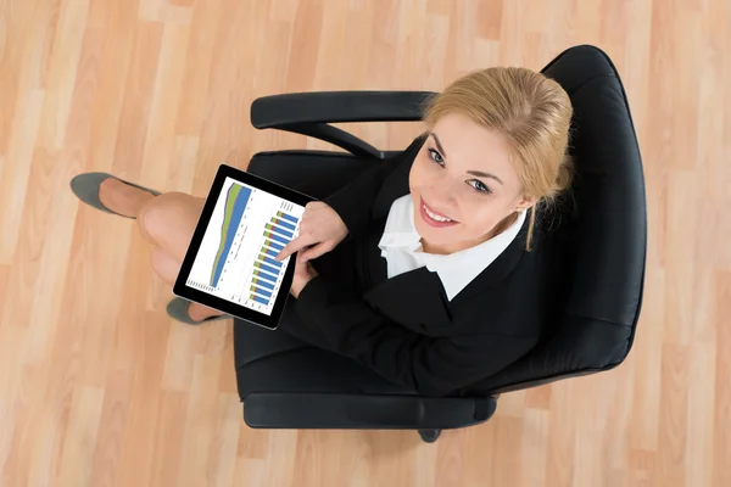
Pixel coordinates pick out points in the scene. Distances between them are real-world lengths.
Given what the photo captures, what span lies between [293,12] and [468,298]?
1361mm

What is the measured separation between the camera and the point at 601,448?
6.30 feet

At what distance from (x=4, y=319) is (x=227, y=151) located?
0.82 m

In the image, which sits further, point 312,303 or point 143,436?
point 143,436

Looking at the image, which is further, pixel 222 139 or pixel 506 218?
pixel 222 139

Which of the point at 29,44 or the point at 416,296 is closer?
the point at 416,296

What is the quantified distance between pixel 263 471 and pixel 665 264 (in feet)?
4.54

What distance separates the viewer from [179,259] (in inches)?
59.2

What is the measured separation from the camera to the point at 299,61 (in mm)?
2094

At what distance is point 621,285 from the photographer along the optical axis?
98 cm

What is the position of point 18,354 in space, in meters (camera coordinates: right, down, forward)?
(-1.01, 0.32, 1.87)

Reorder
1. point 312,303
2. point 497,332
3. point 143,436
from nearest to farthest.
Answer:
point 497,332 → point 312,303 → point 143,436

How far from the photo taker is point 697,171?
2082 mm

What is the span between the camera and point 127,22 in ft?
6.83

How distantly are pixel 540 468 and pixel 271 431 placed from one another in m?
0.81

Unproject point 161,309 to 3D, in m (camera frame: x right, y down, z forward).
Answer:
(-0.62, 0.20, 1.95)

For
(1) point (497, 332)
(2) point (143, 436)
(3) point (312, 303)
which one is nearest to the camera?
(1) point (497, 332)

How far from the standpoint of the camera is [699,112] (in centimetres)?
212

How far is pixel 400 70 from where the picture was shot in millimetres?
2111

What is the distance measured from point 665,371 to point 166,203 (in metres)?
1.54

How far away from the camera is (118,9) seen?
82.0 inches

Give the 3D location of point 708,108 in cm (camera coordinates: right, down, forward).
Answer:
(113, -44, 212)

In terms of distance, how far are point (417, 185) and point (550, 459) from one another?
1212 millimetres
